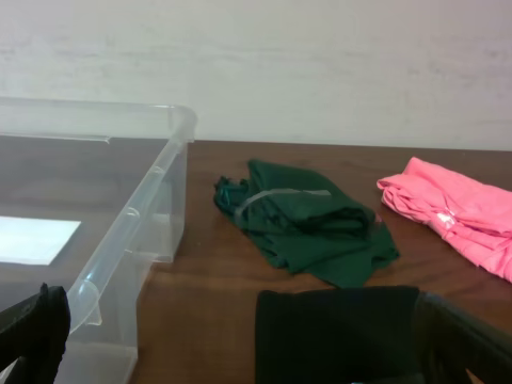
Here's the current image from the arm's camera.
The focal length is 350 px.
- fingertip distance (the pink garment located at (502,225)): 391 millimeters
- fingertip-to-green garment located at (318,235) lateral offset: right 78 millimeters
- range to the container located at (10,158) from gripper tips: 393 millimeters
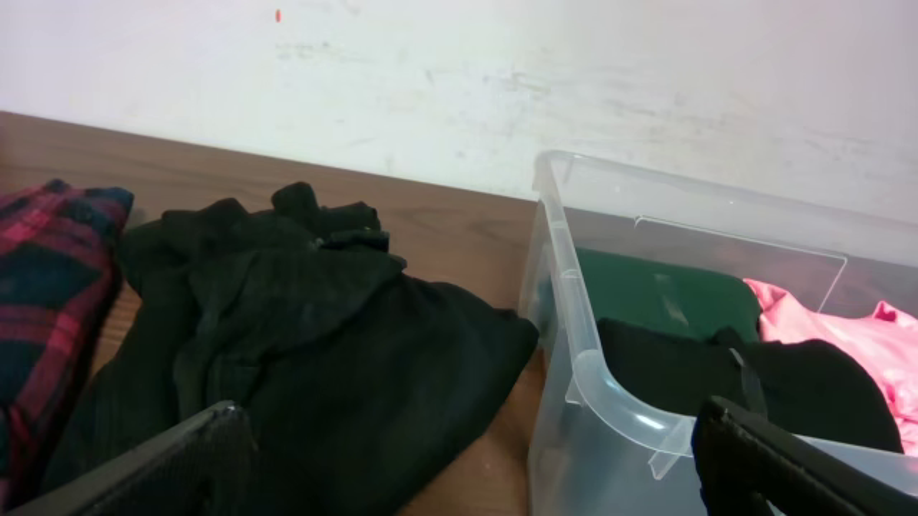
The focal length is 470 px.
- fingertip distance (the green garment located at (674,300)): 288 millimeters
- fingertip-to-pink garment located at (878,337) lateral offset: right 335 millimeters
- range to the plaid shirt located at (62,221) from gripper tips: 363 millimeters
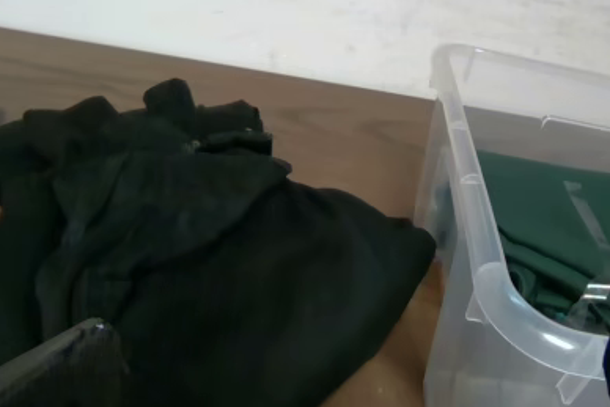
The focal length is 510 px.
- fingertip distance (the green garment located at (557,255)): 237 millimeters
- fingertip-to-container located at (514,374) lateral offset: right 59 millimeters
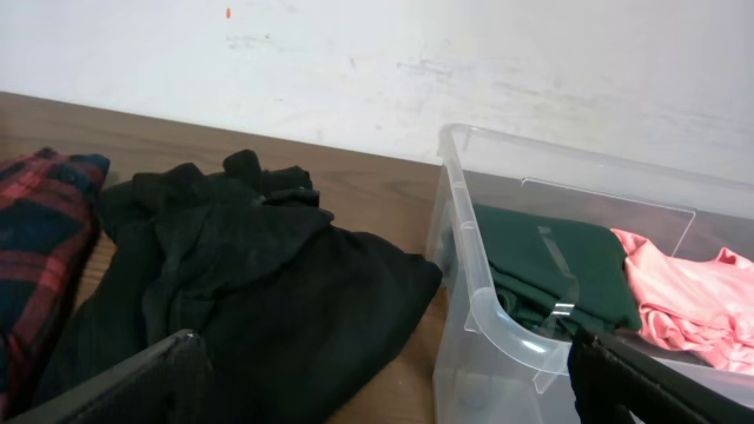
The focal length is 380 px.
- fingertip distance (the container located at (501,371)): 113 millimeters
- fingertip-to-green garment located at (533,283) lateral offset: right 121 millimeters
